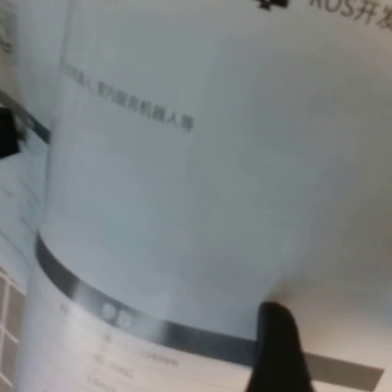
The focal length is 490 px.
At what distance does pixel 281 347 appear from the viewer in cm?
9.4

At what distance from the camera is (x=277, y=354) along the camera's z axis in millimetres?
92

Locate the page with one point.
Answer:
(251, 163)

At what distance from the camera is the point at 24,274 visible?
0.301 m

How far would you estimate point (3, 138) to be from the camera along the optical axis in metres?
0.244

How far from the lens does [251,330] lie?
0.151 metres

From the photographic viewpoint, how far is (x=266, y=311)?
110mm
